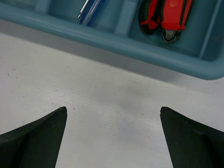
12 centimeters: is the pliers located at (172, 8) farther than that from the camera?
Yes.

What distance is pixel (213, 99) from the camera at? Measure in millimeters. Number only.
256

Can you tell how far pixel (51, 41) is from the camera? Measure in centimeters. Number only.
28.0

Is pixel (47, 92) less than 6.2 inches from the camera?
No.

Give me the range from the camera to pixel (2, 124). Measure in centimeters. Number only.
29.4

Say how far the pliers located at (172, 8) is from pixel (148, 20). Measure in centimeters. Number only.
3.5

